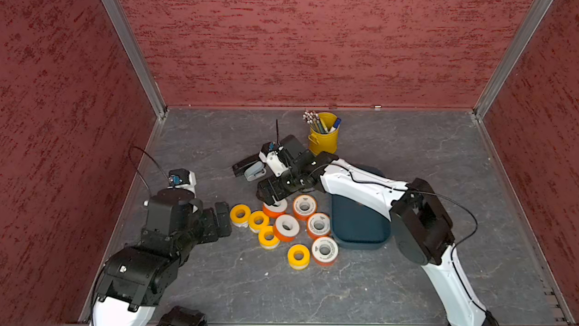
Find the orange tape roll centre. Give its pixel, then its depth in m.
(286, 227), 0.921 m
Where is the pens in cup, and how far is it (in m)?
(311, 117), 0.978 m
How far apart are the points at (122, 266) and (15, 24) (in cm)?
52.8
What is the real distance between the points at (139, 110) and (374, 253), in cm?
88.1
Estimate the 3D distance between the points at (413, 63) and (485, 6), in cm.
25.2
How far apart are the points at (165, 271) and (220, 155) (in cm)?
64.6
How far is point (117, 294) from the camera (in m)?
0.446
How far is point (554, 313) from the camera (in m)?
0.826
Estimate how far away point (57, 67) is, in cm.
75.5
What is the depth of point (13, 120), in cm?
64.0
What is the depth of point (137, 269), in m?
0.459
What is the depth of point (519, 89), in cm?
106.2
